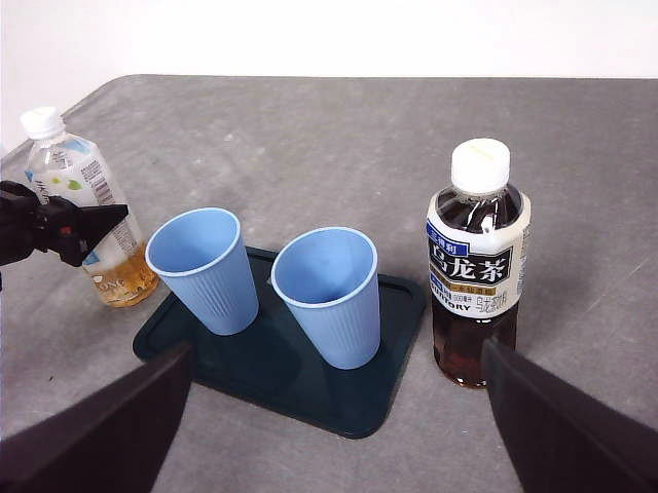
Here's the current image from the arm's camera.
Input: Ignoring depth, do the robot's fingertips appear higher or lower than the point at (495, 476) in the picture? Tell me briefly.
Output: In the picture, the robot's fingertips appear higher than the point at (495, 476).
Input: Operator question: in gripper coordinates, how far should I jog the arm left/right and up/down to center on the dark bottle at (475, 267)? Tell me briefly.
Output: Move 0.081 m to the right and 0.039 m down.
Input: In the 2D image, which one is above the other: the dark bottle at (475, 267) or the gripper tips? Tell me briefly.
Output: In the 2D image, the dark bottle at (475, 267) is above the gripper tips.
